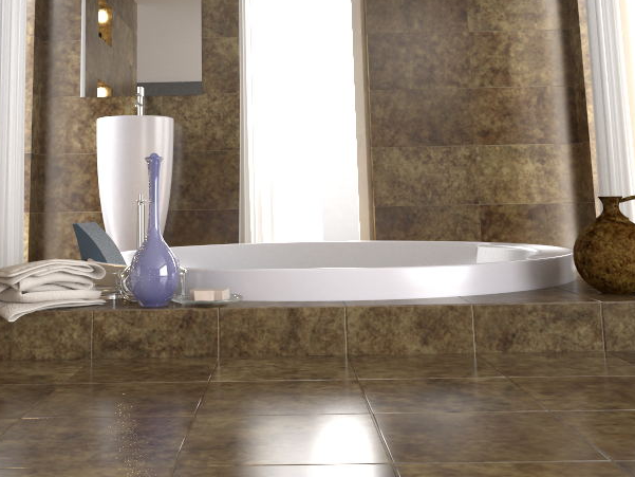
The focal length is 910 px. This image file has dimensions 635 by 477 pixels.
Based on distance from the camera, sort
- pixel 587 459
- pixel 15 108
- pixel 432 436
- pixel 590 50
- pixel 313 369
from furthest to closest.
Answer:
pixel 590 50
pixel 15 108
pixel 313 369
pixel 432 436
pixel 587 459

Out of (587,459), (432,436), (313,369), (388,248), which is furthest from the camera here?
(388,248)

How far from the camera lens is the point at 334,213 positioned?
8292 mm

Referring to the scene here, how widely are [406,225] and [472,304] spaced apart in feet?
10.5

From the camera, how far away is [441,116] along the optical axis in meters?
5.71

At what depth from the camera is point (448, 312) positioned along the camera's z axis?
2.52 meters

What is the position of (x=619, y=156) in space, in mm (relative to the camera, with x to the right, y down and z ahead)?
(1597, -443, 4973)

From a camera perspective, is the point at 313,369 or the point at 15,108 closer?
the point at 313,369

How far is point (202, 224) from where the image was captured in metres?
5.68

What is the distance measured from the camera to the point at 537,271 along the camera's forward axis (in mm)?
2899

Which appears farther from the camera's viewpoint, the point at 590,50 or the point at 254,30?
the point at 254,30

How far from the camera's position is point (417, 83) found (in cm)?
570

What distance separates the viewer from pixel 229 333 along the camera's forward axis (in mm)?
2503

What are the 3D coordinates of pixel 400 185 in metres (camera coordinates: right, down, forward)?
(0.51, -0.33, 5.72)

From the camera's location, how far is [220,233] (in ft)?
18.7

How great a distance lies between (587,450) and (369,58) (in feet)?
14.2

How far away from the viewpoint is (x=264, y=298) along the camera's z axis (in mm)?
2655

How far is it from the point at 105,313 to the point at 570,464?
1365 millimetres

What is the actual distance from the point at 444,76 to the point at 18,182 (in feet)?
8.65

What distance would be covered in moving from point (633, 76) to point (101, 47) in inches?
128

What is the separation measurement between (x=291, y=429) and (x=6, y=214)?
3.47m

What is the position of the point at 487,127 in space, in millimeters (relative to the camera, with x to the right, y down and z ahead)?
(1053, -685, 5723)

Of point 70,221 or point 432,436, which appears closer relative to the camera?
point 432,436
